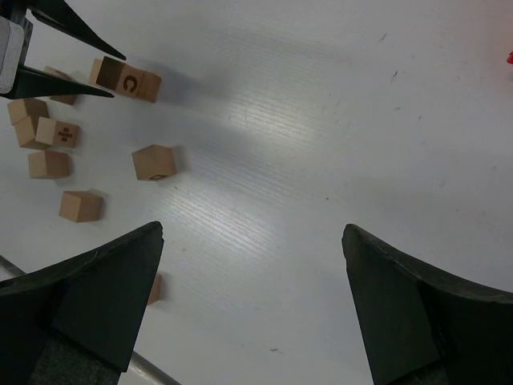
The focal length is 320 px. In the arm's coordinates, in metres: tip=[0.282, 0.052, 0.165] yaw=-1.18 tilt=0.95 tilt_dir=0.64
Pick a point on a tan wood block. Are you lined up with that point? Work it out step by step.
Tan wood block: at (20, 108)
Where the gripper would land if lowered straight down: (312, 215)
Error right in the picture ≈ -0.352 m
Error up in the picture ≈ 0.128 m
Picture right, in the arm's axes = (cos(yaw), sin(yaw)) = (cos(-1.18), sin(-1.18)) = (0.381, -0.925)
Picture up, in the arm's axes = (-sin(yaw), cos(yaw)) = (0.925, 0.381)
Move = error right × picture right + error up × picture up = -0.352 × (0.381, -0.925) + 0.128 × (0.925, 0.381) = (-0.016, 0.374) m
New position = tip + move = (0.282, 0.052) + (-0.016, 0.374) = (0.266, 0.426) m
Distance to move = √((-0.016)² + 0.374²) = 0.374 m
Lined up (within 0.02 m)? 0.374 ≥ 0.02, so no
